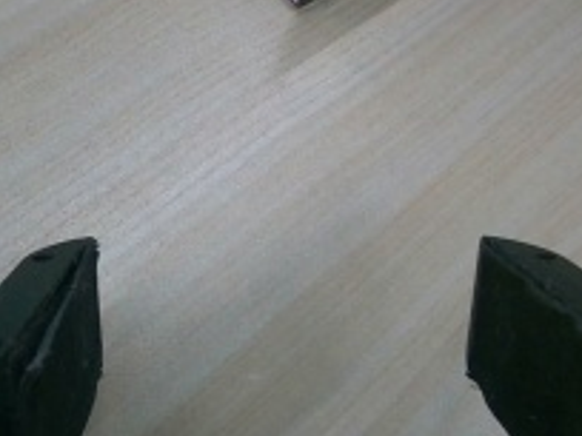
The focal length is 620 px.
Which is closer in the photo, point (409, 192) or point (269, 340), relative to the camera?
point (269, 340)

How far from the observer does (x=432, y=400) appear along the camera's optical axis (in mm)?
128

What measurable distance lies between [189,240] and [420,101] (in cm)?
6.7

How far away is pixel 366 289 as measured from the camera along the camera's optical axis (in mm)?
133

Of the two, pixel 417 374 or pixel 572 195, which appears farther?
pixel 572 195

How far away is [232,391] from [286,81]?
0.235 ft

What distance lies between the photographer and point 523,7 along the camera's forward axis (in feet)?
0.568

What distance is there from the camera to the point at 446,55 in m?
0.161

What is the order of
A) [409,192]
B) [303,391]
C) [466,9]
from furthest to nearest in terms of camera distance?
[466,9] > [409,192] > [303,391]

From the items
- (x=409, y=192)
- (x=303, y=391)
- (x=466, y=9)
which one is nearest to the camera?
(x=303, y=391)

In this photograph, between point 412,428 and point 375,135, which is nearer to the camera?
point 412,428

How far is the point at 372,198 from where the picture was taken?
5.54 inches

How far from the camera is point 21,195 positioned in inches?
4.74

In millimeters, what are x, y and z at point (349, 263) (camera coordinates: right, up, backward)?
(12, -10, -134)

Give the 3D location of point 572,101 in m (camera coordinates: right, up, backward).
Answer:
(0.072, 0.030, -0.166)

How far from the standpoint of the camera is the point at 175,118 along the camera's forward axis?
13.5cm

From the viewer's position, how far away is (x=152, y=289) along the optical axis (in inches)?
4.76

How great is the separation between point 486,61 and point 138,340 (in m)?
0.111

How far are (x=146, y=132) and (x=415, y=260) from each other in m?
0.065

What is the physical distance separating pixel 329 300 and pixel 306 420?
0.025m

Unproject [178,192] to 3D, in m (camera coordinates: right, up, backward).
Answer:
(-0.024, 0.005, -0.129)

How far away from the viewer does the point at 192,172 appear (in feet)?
0.432

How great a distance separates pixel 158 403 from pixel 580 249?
103mm
